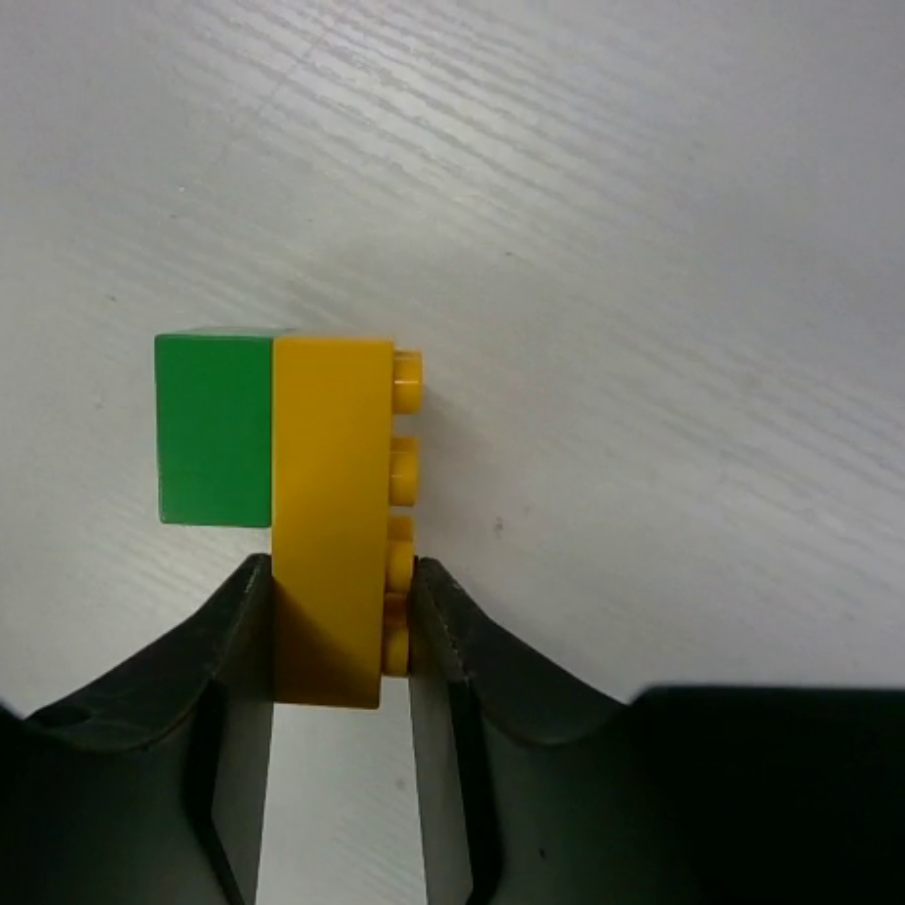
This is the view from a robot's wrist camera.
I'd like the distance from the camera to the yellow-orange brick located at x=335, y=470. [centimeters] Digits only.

12.3

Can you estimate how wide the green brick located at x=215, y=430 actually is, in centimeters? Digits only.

1.8

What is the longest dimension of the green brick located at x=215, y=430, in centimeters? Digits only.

3.1

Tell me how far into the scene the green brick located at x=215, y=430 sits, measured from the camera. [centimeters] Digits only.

12.5

